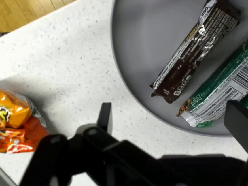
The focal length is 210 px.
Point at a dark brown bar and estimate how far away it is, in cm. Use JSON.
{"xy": [199, 48], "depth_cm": 20.8}
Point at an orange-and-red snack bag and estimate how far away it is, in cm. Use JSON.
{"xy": [4, 120], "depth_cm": 26.4}
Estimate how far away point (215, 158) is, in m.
0.091
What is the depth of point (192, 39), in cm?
20.7
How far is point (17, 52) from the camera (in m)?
0.269
